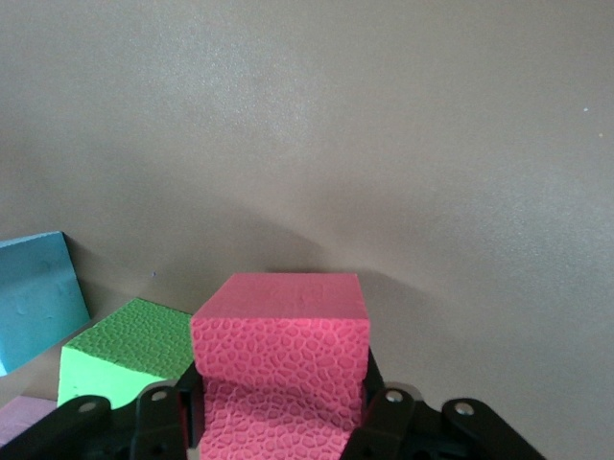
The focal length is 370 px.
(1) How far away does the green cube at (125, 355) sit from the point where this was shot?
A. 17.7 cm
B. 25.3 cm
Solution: A. 17.7 cm
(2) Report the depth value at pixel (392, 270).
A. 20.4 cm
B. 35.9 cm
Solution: A. 20.4 cm
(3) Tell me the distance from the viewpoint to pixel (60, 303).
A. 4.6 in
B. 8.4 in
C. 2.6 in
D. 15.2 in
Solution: B. 8.4 in
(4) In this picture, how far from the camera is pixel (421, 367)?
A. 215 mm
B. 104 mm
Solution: A. 215 mm
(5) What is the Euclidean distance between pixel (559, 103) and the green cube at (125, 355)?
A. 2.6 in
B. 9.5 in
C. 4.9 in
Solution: B. 9.5 in
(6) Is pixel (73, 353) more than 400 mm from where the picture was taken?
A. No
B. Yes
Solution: A. No
